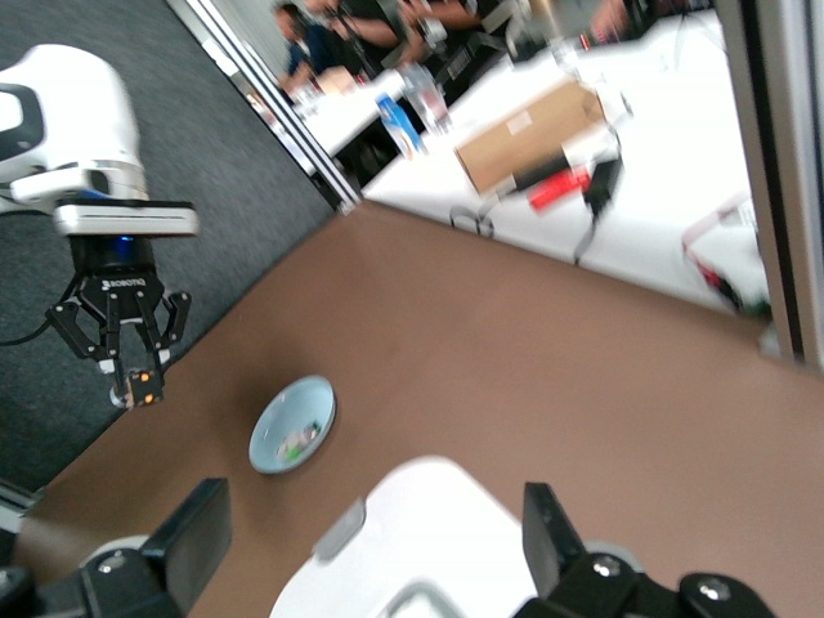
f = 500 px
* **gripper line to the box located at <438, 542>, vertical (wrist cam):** down: 158 millimetres
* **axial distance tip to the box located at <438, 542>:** 228 millimetres
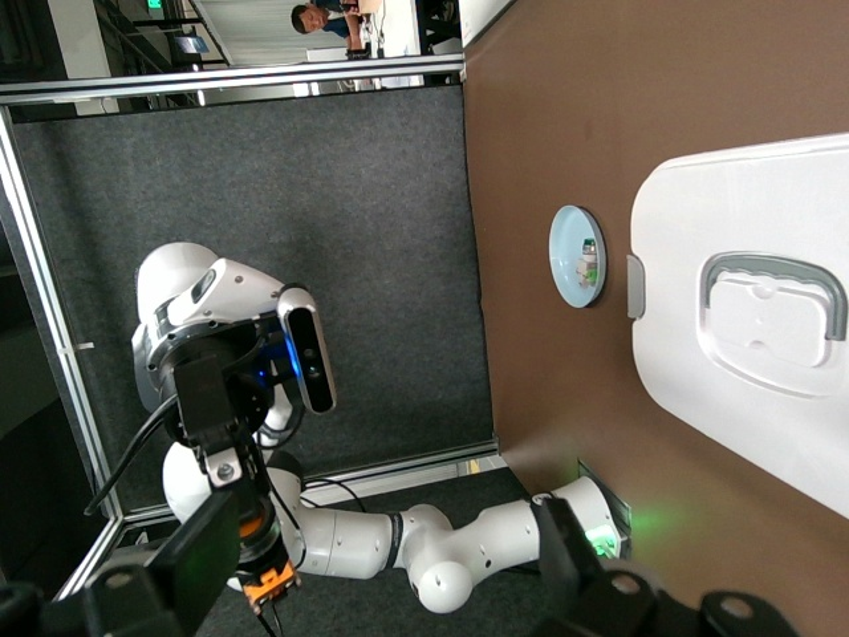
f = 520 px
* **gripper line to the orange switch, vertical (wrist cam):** down: 146 millimetres
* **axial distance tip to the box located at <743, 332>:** 222 millimetres
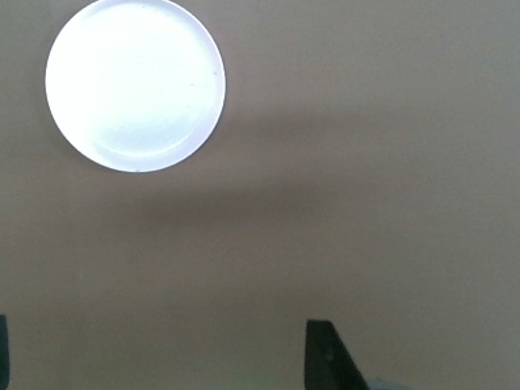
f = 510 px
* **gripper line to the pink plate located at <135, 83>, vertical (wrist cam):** up: 83 millimetres
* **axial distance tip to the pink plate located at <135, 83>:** 388 millimetres
